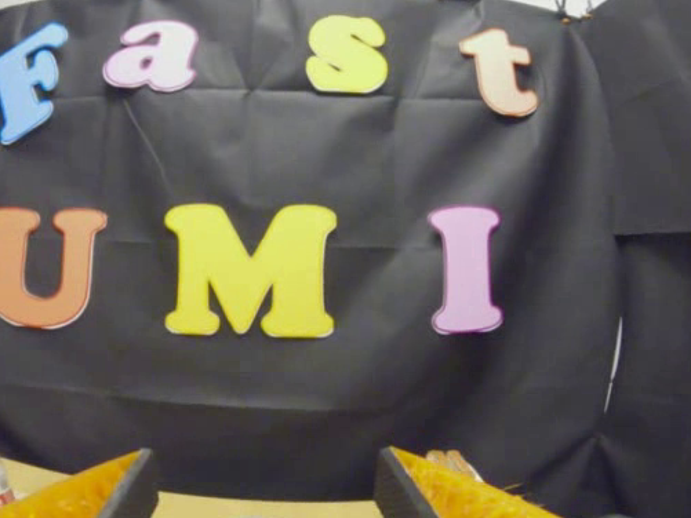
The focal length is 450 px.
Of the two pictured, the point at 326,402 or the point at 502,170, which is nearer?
the point at 326,402

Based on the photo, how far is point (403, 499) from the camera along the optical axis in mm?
115

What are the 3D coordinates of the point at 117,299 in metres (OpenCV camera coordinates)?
(-0.458, 0.096, 0.815)

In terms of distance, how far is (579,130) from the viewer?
3.096ft

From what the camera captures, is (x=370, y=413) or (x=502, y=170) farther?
(x=502, y=170)

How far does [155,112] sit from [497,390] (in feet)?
3.375

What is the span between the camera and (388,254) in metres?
0.907

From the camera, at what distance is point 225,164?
34.41 inches

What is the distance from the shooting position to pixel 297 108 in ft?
2.978

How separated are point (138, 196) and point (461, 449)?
0.952 meters

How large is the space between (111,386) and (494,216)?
0.913 meters

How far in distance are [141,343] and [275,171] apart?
490 millimetres

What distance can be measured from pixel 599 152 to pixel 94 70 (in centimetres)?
123.9

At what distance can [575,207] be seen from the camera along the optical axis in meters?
0.927

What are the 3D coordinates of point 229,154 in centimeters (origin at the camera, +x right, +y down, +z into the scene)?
(-23.5, -24.9, 87.8)

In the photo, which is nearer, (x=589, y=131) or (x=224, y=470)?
(x=224, y=470)

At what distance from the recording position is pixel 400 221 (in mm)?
917

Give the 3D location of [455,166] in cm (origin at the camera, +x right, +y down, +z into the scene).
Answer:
(24.8, -23.2, 94.1)

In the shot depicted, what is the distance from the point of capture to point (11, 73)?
2.658 ft

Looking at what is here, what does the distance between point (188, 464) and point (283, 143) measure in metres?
0.811

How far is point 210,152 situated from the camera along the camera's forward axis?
0.871 m
